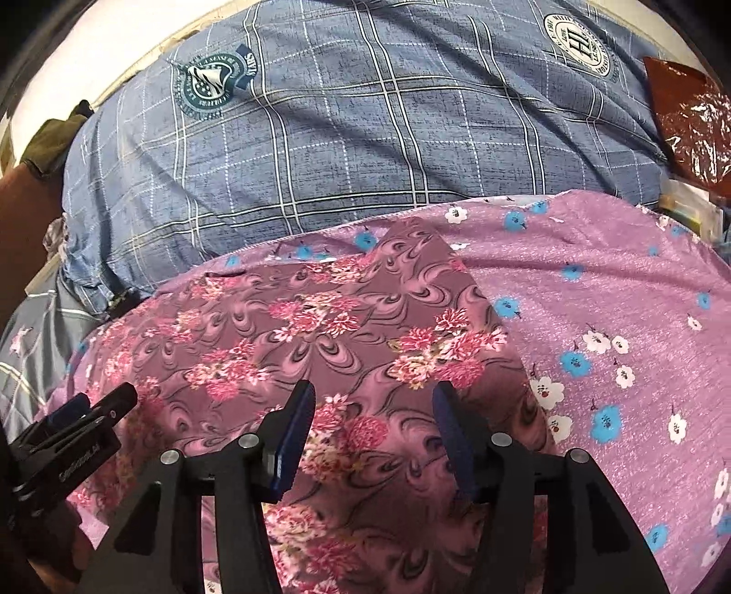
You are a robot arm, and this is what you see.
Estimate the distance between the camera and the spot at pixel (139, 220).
about 31.3 cm
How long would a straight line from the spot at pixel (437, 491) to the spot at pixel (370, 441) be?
about 4.3 cm
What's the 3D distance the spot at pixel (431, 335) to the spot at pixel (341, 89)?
about 29.0 cm
